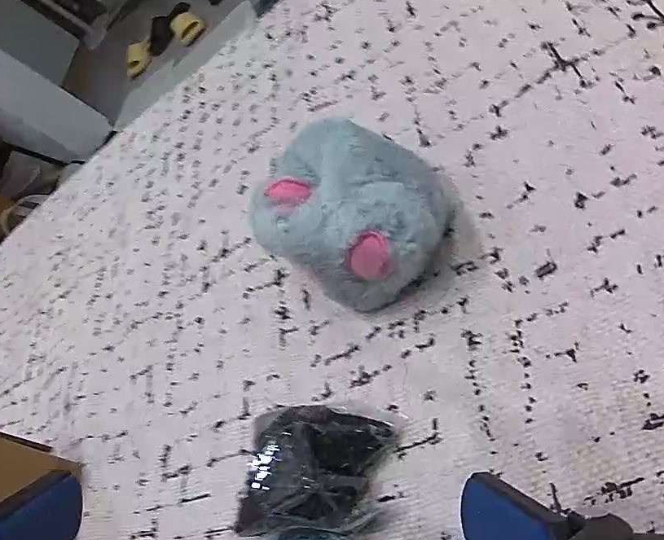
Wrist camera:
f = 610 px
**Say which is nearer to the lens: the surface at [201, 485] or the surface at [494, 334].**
the surface at [494, 334]

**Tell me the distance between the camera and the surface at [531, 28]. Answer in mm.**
297 millimeters

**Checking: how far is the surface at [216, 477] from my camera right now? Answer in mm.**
289 millimeters

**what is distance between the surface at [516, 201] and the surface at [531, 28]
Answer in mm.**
110 millimeters

